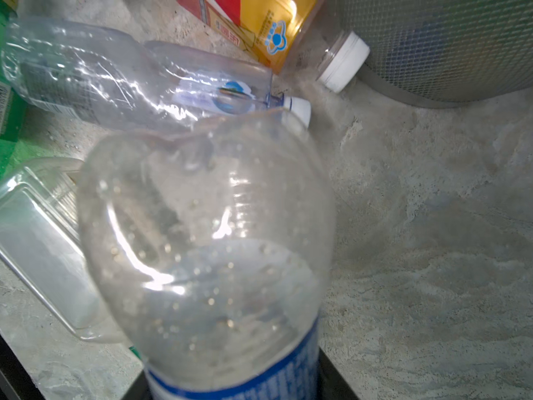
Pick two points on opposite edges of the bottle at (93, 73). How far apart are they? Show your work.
Physical span ≈ 15.3 cm
Endpoints: (2, 51), (248, 112)
Apparent span = √((248 − 2)² + (112 − 51)²) = 253 px
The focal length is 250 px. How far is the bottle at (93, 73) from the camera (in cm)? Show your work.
Distance = focal length × physical span ÷ apparent span = 250 × 15.3 ÷ 253 = 15.1 cm
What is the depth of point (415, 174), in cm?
20.0
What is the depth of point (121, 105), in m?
0.15
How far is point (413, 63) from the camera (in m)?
0.15
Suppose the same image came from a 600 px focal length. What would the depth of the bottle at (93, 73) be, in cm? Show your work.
Distance = focal length × physical span ÷ apparent span = 600 × 15.3 ÷ 253 = 36.3 cm
